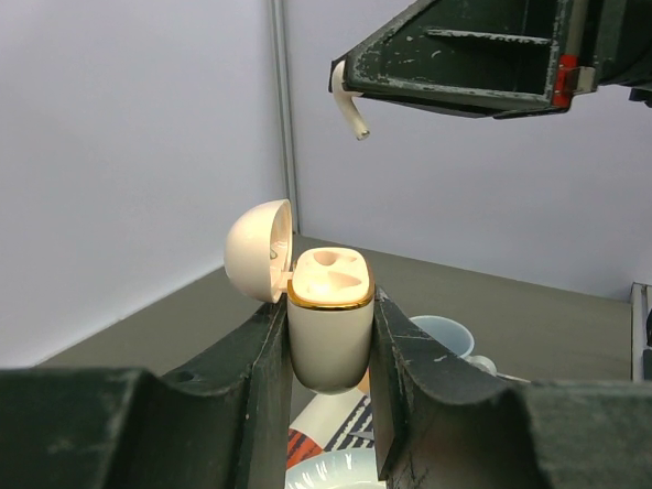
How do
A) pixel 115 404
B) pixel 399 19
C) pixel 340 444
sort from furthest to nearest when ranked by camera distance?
pixel 340 444 > pixel 399 19 > pixel 115 404

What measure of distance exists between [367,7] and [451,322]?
0.639 meters

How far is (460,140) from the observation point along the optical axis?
805 millimetres

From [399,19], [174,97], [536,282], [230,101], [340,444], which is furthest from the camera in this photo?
[230,101]

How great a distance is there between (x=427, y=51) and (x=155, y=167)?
68.2cm

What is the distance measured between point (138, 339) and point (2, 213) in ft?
0.833

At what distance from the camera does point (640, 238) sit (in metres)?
0.700

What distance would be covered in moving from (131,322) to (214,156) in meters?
0.354

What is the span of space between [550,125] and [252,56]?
59.6cm

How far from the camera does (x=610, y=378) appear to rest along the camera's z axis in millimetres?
532

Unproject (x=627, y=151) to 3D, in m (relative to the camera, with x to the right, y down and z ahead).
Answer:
(0.477, -0.148, 0.670)

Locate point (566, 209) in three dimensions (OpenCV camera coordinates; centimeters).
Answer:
(42.1, -6.1, 74.5)

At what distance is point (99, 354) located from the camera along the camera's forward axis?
62.9 centimetres

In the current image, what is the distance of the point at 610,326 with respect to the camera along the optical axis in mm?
631

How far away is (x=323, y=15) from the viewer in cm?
87.5

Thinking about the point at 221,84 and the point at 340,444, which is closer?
the point at 340,444

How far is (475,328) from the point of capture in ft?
2.112

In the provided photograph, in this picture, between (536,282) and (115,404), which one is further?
(536,282)

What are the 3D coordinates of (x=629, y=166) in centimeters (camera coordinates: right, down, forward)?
(48.4, -12.4, 67.5)

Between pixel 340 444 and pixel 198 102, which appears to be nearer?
pixel 340 444

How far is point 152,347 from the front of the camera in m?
0.640

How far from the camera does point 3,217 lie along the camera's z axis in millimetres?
575

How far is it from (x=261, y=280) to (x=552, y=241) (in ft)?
2.565
